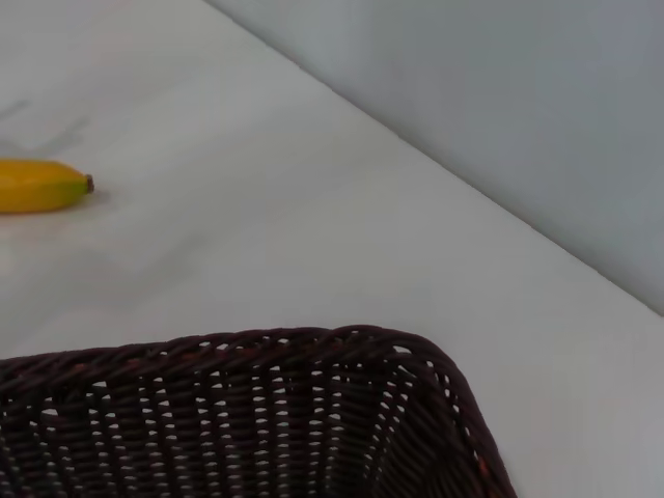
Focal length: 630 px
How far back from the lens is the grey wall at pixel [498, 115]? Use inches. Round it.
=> I'd estimate 16 in.
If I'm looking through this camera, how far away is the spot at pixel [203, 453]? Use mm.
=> The camera is 265 mm from the spot at pixel [203, 453].
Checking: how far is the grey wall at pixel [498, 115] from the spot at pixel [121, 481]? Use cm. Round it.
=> roughly 30 cm
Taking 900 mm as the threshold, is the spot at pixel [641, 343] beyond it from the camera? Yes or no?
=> No.
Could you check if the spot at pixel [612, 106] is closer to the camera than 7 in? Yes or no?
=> No.
